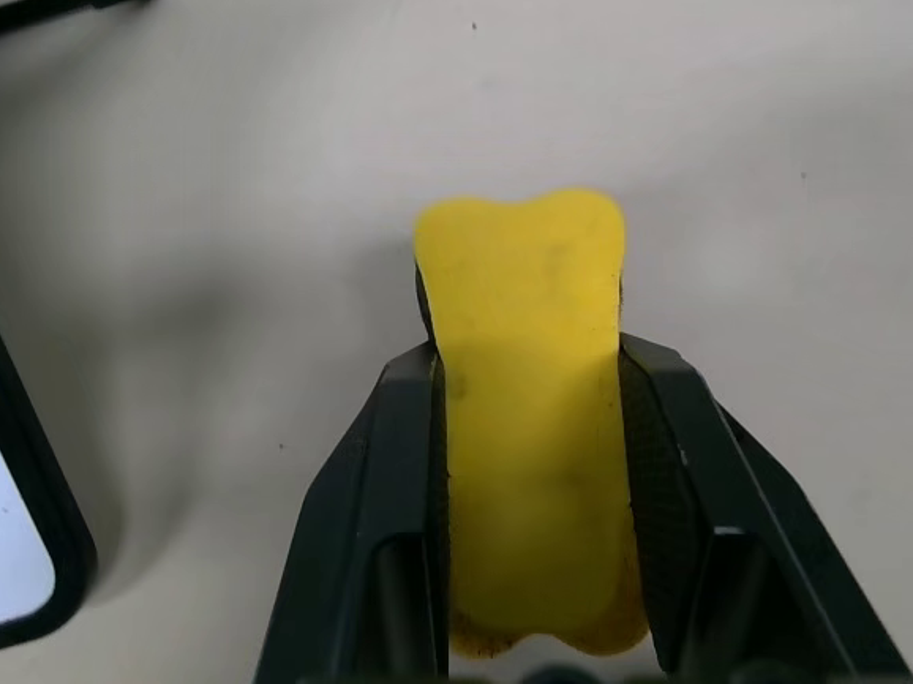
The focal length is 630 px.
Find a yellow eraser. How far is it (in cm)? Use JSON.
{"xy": [528, 351], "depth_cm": 9.0}
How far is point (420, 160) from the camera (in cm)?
14.3
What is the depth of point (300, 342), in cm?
13.1
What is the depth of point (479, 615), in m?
0.082
